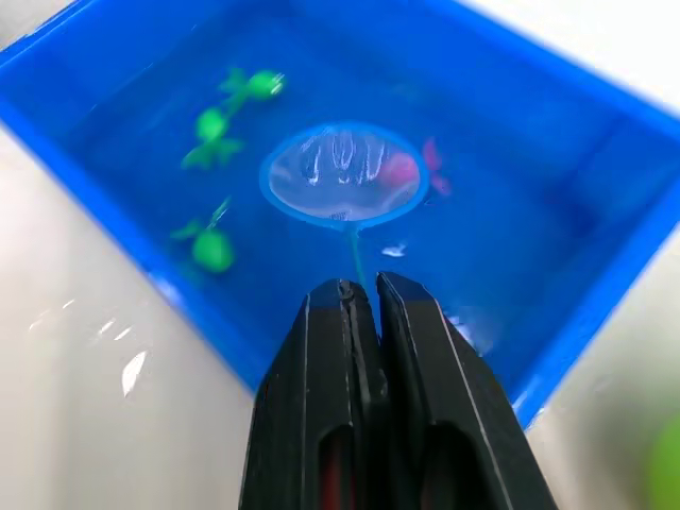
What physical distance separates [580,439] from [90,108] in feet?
1.06

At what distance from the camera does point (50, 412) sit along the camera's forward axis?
0.21 m

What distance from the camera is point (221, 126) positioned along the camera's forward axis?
0.795 feet

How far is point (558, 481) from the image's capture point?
0.18 meters

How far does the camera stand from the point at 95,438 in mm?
200

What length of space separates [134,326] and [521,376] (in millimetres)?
185

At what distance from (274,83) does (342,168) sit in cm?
9.4

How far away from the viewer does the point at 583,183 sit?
20.5 cm

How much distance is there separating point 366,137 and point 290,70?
3.60 inches

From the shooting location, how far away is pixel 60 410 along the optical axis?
0.21m

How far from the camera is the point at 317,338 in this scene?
2.63 inches

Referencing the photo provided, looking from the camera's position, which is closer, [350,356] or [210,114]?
[350,356]

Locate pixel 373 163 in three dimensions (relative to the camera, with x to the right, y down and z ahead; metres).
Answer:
(0.016, -0.043, 0.199)

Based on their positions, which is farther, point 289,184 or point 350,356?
point 289,184

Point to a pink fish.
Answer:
[407,170]

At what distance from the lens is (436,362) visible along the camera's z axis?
0.204 feet

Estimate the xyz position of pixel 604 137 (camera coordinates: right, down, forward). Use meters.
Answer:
(0.121, -0.053, 0.188)
